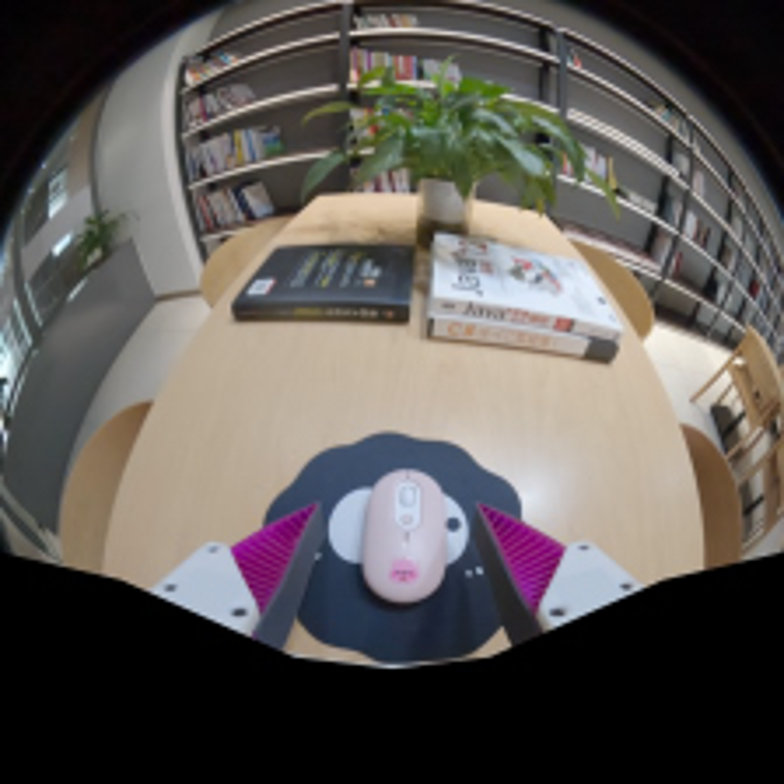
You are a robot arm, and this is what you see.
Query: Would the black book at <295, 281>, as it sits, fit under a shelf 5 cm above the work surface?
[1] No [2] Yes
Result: [2] Yes
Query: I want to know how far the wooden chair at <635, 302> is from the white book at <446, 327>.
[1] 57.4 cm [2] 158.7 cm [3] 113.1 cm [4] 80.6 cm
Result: [1] 57.4 cm
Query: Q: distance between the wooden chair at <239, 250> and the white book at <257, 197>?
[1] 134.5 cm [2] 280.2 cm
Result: [1] 134.5 cm
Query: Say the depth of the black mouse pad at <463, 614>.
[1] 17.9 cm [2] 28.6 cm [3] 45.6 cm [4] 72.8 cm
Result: [1] 17.9 cm
